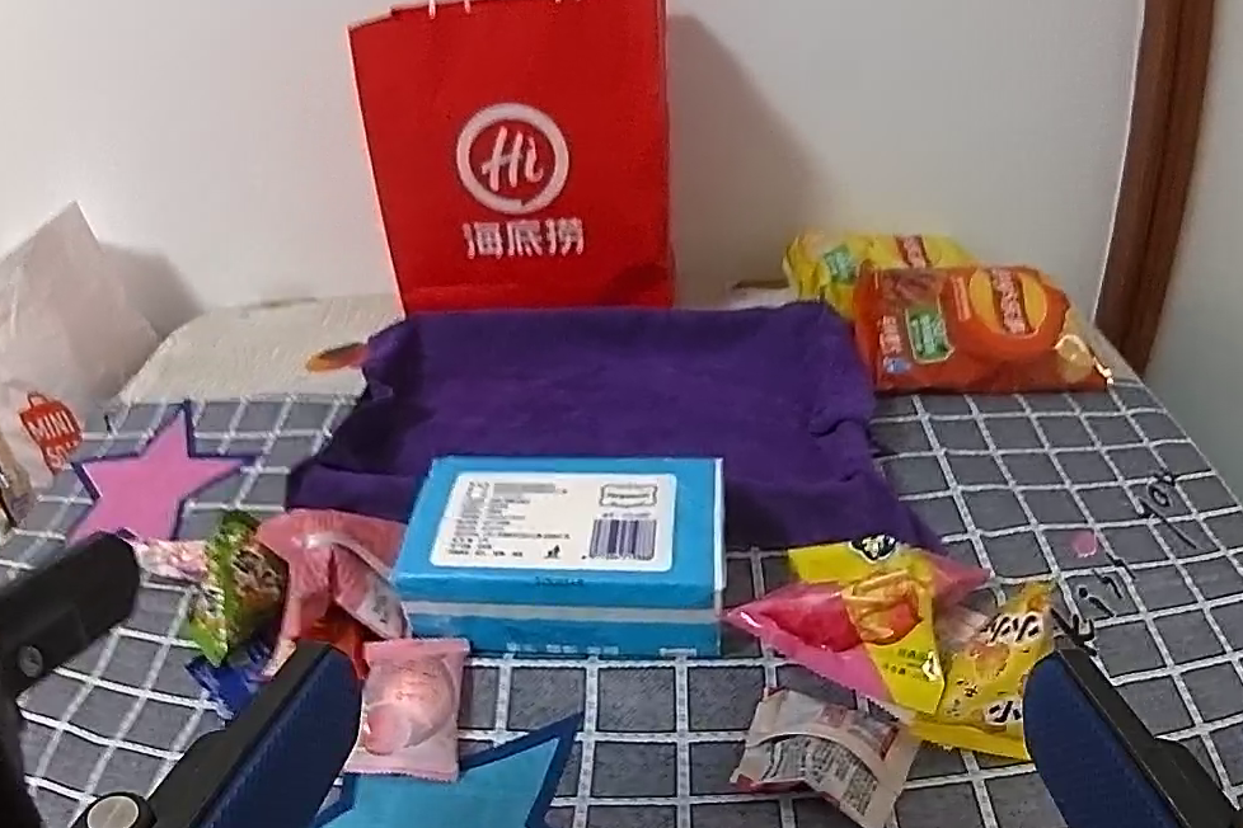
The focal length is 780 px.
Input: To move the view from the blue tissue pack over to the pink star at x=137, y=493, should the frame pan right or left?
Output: left
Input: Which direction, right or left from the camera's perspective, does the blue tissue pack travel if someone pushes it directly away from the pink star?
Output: right
